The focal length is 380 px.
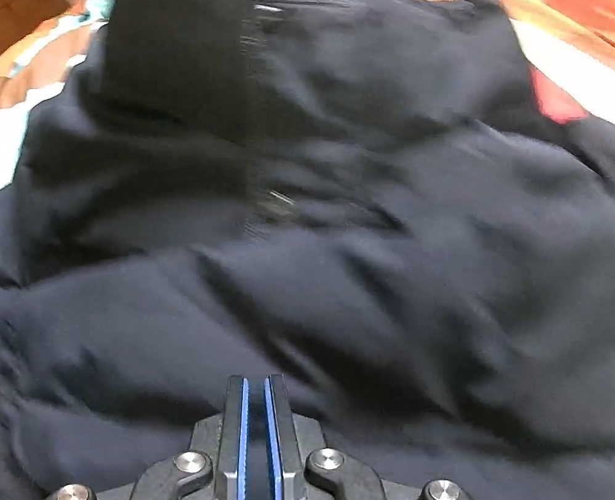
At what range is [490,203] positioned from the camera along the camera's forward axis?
0.495 feet

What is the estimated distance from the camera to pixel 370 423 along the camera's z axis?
141 mm

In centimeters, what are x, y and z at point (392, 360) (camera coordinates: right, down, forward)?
(3.3, 4.1, 13.7)

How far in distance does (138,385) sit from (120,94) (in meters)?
0.151

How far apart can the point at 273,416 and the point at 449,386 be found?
0.246 ft

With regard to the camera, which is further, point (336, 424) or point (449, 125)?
point (449, 125)

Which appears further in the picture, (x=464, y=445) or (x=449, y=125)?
(x=449, y=125)

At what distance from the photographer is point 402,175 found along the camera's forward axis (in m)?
0.167

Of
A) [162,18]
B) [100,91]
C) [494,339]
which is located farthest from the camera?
[100,91]

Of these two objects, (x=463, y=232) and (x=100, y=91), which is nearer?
(x=463, y=232)

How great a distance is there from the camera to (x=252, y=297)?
0.488 ft

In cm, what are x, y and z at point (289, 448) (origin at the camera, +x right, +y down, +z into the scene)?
(-0.3, 4.5, 7.9)

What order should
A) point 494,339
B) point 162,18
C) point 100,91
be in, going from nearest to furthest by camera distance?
1. point 494,339
2. point 162,18
3. point 100,91

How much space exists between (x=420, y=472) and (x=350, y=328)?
0.067m

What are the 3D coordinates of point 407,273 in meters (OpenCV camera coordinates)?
(0.037, 0.008, 0.136)

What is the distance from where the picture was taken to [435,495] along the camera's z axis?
2.46 inches

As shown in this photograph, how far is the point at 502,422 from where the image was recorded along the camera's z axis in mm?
121

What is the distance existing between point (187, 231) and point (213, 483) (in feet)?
0.457

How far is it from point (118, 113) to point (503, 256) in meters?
0.201

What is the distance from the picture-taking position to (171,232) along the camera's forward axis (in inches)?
7.40

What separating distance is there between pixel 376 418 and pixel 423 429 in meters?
0.020

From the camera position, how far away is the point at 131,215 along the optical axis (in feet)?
0.633

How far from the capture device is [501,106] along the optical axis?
0.548 feet
